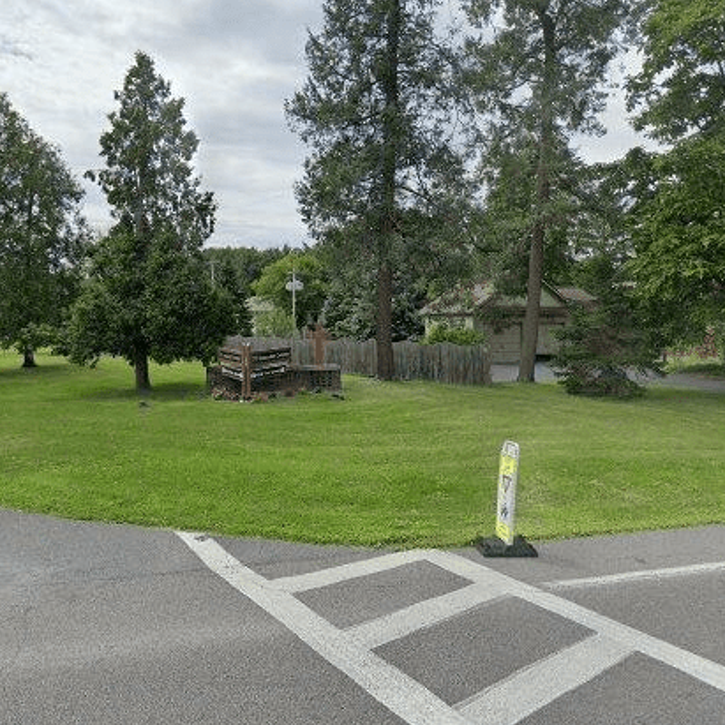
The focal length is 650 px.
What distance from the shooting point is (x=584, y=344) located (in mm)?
19493

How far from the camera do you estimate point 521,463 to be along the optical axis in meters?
9.62

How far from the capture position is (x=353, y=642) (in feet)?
13.9

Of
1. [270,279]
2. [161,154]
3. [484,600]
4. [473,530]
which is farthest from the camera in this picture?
[270,279]

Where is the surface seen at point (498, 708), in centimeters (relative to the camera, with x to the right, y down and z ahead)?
(71, 180, 355)

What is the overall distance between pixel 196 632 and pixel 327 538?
211cm

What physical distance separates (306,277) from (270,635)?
185 feet

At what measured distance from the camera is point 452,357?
71.8 ft

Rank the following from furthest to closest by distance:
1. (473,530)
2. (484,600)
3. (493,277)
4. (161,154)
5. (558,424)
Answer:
(493,277) > (161,154) > (558,424) > (473,530) > (484,600)

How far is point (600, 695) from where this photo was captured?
3670mm

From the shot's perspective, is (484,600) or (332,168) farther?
(332,168)

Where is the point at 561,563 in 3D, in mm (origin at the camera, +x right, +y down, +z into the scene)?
(1746, 1753, 5875)

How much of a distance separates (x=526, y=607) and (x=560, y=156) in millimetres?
18998

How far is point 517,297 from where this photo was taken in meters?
32.2

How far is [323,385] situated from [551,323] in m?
21.6

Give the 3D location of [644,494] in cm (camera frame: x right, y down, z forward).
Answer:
(350, 163, 827)

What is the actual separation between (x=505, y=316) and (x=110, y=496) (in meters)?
28.7

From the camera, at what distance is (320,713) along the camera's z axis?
11.4ft

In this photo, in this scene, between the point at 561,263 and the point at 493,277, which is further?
the point at 561,263

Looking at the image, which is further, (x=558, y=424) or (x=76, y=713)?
(x=558, y=424)

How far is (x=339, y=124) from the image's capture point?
1863 centimetres

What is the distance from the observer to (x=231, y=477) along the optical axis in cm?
835

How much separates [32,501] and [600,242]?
2033cm
